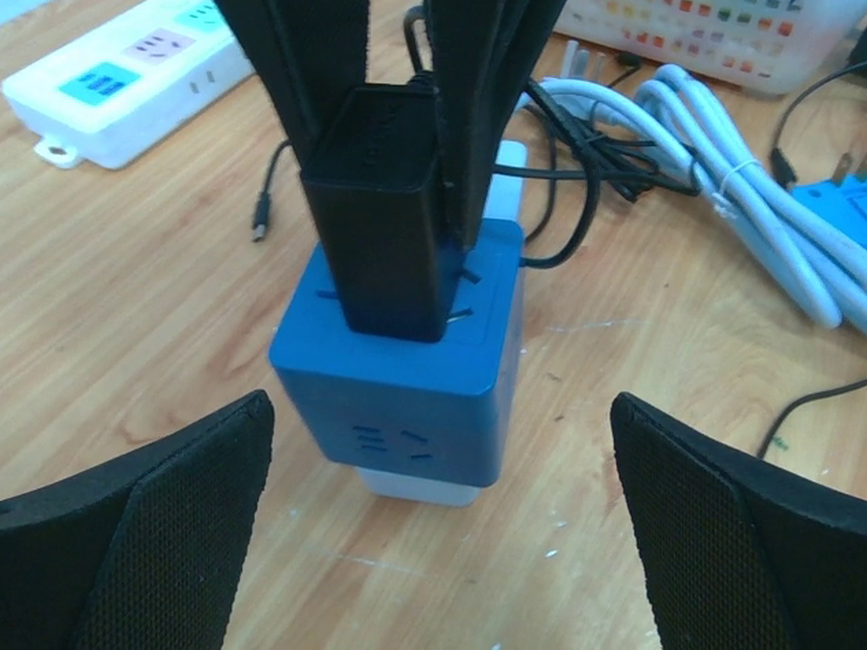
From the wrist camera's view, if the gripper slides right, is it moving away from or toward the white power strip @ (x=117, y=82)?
away from
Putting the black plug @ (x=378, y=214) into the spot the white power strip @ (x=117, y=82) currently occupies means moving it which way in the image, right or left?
left
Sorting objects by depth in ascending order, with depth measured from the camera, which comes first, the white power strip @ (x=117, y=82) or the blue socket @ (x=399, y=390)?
the blue socket
